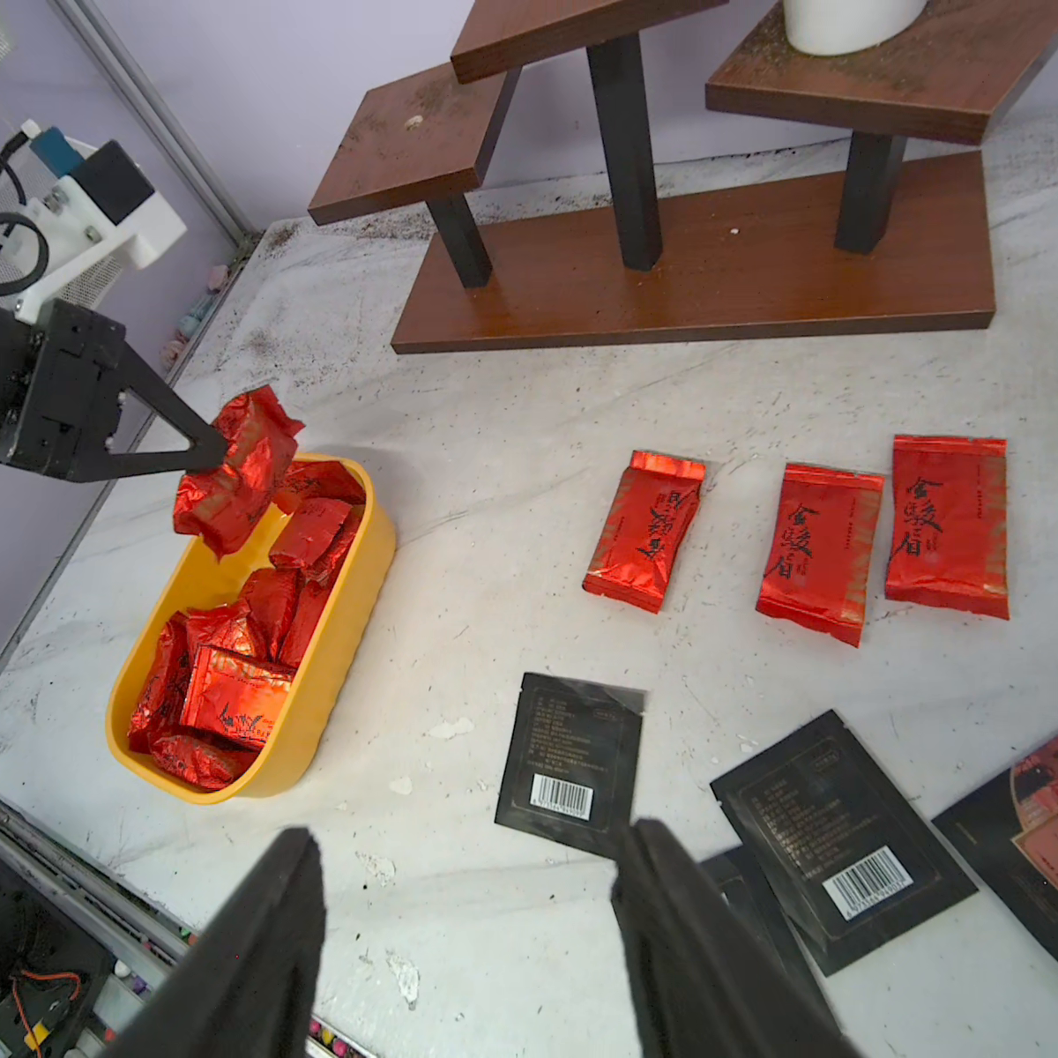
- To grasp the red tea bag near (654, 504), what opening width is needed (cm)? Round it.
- approx. 5 centimetres
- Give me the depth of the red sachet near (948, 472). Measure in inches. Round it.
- approx. 14 inches
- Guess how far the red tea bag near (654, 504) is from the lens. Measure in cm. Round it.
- approx. 41 centimetres
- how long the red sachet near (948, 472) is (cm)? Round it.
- approx. 10 centimetres
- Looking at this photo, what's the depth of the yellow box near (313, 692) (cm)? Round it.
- approx. 40 centimetres
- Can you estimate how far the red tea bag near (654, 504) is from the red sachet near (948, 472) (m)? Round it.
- approx. 0.17 metres
